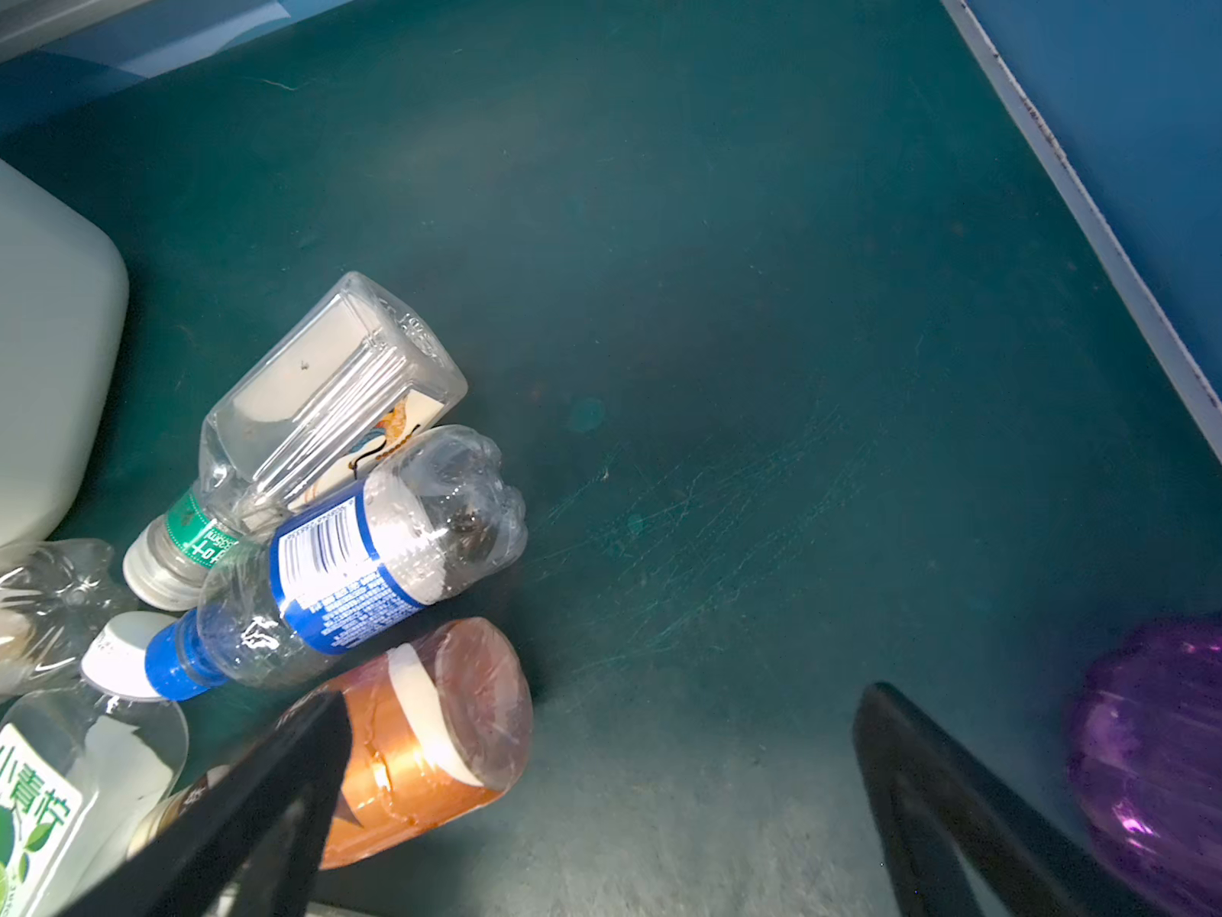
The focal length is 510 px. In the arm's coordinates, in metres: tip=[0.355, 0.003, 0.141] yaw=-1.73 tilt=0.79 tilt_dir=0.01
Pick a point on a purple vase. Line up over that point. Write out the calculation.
Purple vase: at (1192, 730)
Where the gripper would land: (637, 650)
Error right in the image ~ 0.163 m
Error up in the image ~ -0.016 m
Image right, in the arm's axes = (cos(yaw), sin(yaw)) = (cos(-1.73), sin(-1.73)) = (-0.159, -0.987)
Image up, in the arm's axes = (-sin(yaw), cos(yaw)) = (0.987, -0.159)
Move = error right * image right + error up * image up = 0.163 * (-0.159, -0.987) + (-0.016) * (0.987, -0.159) = (-0.042, -0.158) m
Target = tip + move = (0.355, 0.003) + (-0.042, -0.158) = (0.313, -0.155) m
Length of the move = sqrt((-0.042)**2 + (-0.158)**2) = 0.163 m
Already lined up (within 0.02 m)? 0.163 >= 0.02, so no
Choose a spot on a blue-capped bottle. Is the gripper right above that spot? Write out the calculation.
Blue-capped bottle: at (418, 529)
Where the gripper would land: (637, 650)
Error right in the image ~ -0.072 m
Error up in the image ~ 0.041 m
Image right, in the arm's axes = (cos(yaw), sin(yaw)) = (cos(-1.73), sin(-1.73)) = (-0.159, -0.987)
Image up, in the arm's axes = (-sin(yaw), cos(yaw)) = (0.987, -0.159)
Move = error right * image right + error up * image up = -0.072 * (-0.159, -0.987) + 0.041 * (0.987, -0.159) = (0.052, 0.065) m
Target = tip + move = (0.355, 0.003) + (0.052, 0.065) = (0.407, 0.068) m
Length of the move = sqrt(0.052**2 + 0.065**2) = 0.083 m
Lined up (within 0.02 m)? 0.083 >= 0.02, so no
